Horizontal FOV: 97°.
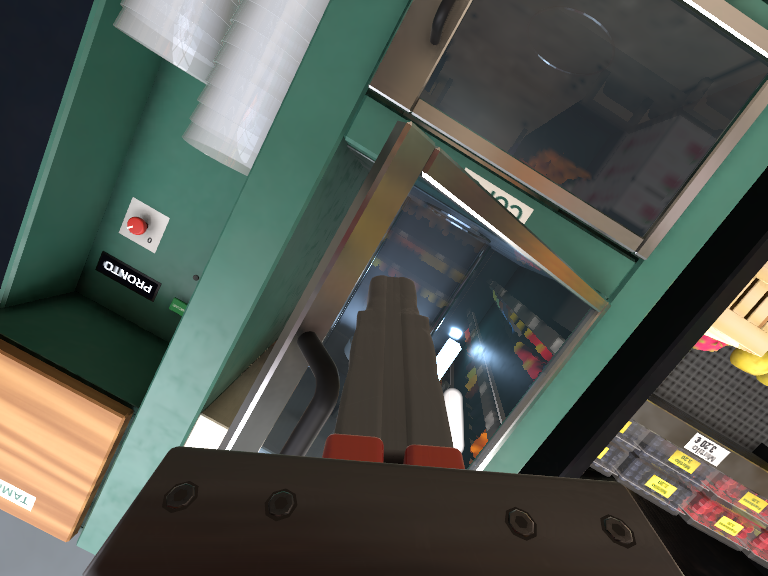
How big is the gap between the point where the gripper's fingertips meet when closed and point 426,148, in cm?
7.5

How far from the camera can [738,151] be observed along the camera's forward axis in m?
0.39

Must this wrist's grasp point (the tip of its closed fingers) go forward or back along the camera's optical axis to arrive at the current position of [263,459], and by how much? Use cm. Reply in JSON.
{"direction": "back", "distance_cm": 11.0}

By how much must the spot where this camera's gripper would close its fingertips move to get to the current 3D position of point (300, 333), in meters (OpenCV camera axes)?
(-0.050, 0.023, 0.020)

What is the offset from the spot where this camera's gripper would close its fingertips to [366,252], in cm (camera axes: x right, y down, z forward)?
(-1.3, -2.1, 1.6)

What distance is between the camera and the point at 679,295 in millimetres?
547

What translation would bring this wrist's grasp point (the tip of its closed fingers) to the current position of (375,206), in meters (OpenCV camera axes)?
(-0.008, -0.044, 0.004)

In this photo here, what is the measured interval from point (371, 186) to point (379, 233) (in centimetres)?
2.6

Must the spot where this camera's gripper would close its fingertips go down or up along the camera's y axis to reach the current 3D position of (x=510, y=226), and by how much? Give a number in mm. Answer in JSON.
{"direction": "up", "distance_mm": 45}

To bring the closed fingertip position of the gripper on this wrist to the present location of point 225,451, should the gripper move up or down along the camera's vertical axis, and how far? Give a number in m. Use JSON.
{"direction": "down", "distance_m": 0.027}

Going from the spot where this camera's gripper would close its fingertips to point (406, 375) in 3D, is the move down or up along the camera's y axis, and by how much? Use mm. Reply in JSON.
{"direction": "down", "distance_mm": 23}

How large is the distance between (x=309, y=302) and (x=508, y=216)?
14.7 centimetres

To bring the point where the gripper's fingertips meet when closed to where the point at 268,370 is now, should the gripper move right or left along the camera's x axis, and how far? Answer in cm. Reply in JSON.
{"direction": "left", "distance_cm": 7.0}

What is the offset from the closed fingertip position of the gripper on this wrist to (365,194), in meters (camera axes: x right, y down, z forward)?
(-0.013, -0.049, 0.001)

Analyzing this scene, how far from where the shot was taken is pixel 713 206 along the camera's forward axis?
0.41 m

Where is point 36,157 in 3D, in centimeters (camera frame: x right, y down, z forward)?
(-139.5, -52.4, 135.4)

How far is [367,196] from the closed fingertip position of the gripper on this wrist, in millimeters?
49

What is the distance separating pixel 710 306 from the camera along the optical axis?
49.6 cm

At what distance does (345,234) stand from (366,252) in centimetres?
1.7

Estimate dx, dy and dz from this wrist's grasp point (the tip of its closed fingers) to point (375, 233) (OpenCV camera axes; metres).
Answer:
(-0.008, -0.031, 0.013)
